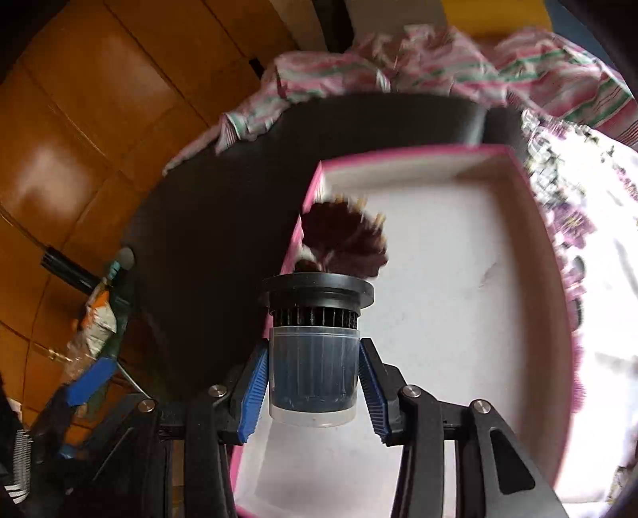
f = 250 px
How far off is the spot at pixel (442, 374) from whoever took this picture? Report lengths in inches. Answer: 4.9 inches
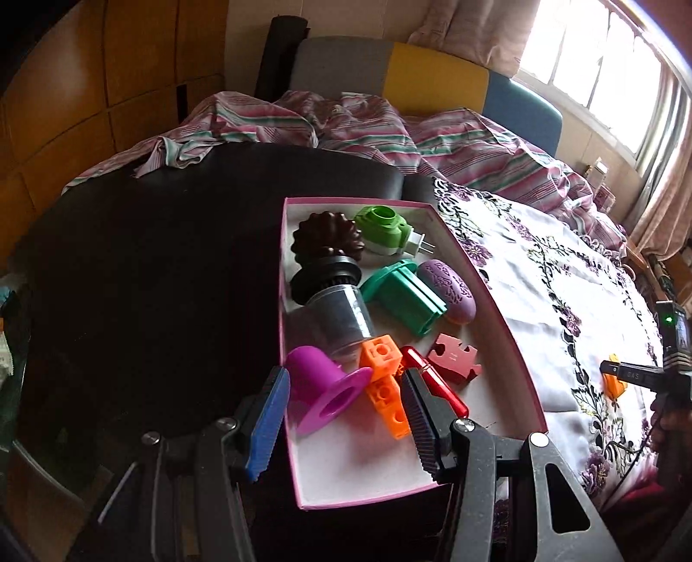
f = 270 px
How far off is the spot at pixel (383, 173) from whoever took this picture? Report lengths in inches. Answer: 17.9 inches
